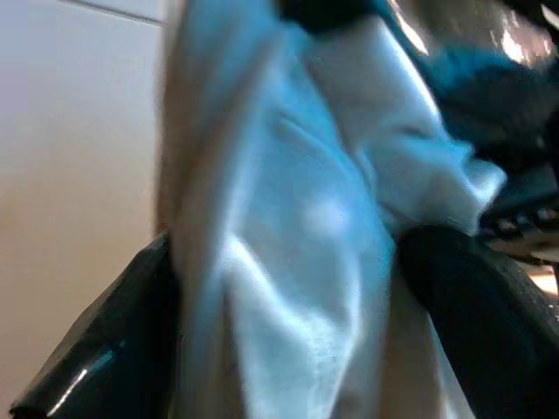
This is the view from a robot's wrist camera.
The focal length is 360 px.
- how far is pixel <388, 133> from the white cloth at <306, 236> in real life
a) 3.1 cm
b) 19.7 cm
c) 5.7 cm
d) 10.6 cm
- a) 3.1 cm
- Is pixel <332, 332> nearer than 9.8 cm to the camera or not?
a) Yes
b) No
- a) Yes
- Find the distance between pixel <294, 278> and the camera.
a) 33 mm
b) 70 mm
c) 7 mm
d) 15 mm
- b) 70 mm
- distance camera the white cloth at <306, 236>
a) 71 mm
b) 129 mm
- a) 71 mm
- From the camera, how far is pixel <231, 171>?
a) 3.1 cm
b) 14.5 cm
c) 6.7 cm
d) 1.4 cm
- c) 6.7 cm
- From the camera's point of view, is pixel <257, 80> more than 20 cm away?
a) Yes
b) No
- b) No
